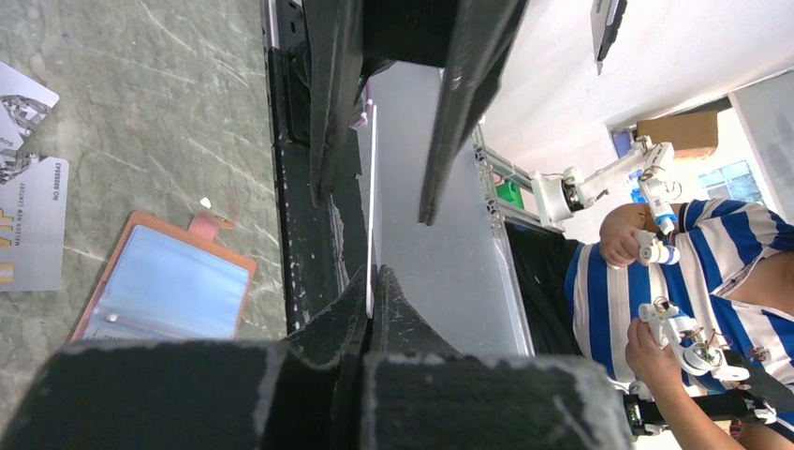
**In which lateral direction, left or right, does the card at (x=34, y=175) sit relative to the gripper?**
left

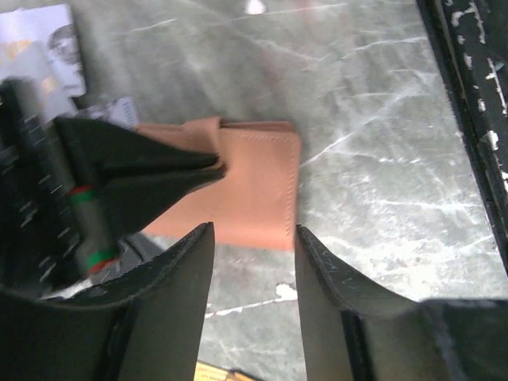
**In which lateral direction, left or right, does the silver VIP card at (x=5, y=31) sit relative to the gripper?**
left

